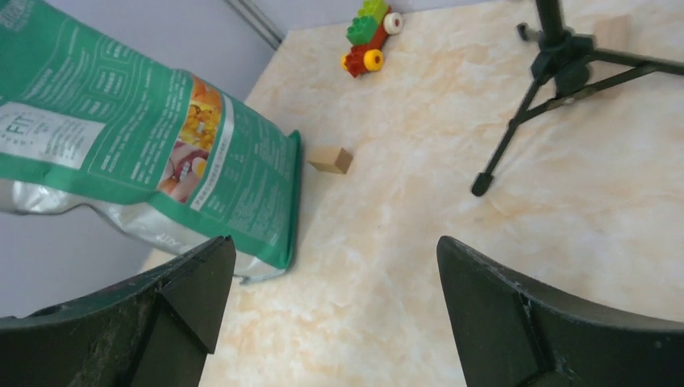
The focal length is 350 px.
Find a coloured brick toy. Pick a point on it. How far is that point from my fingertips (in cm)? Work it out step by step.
Where the fingertips would meet: at (332, 244), depth ≈ 14.9 cm
Coloured brick toy: at (378, 23), depth ≈ 47.8 cm
Ahead = object depth - fingertip depth = 47.8 - 14.9 = 32.9 cm
Right of the fingertips ≈ 5.4 cm
Down from the fingertips ≈ -25.8 cm
Distance = √(ahead² + right² + down²) = √(32.9² + 5.4² + (-25.8)²) = 42.2 cm
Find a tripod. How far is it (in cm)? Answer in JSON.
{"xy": [569, 52], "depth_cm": 24.3}
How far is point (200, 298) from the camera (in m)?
0.114
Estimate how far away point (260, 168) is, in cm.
39.7
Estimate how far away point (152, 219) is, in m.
0.329
